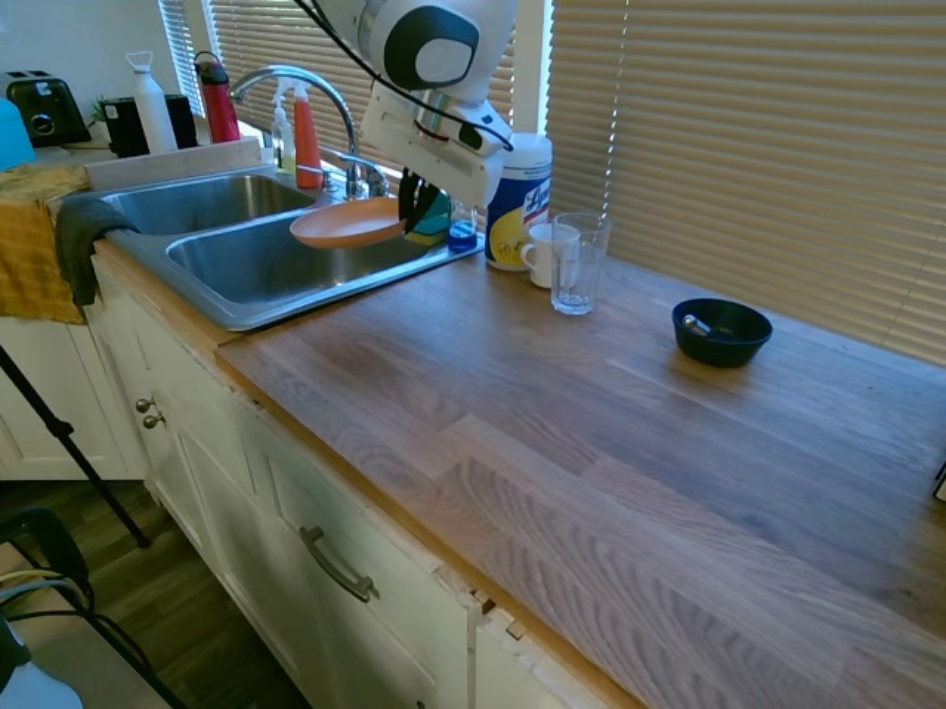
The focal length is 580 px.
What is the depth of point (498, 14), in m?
0.604
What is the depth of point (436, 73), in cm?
59.0
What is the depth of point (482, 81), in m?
0.661
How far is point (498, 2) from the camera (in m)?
0.596
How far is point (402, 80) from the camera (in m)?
0.586
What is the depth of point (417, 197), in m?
0.786
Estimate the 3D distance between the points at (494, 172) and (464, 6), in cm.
18.2
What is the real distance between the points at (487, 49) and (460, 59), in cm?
5.0
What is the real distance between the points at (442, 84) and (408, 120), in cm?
13.2
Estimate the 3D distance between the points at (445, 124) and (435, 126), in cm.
1.4
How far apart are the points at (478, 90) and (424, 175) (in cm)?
13.2
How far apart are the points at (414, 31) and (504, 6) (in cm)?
11.7
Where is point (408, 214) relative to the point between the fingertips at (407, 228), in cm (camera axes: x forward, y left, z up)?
-2.1, -0.4, 1.4
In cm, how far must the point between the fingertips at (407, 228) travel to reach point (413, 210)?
4.0
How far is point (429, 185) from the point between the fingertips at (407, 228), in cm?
8.8
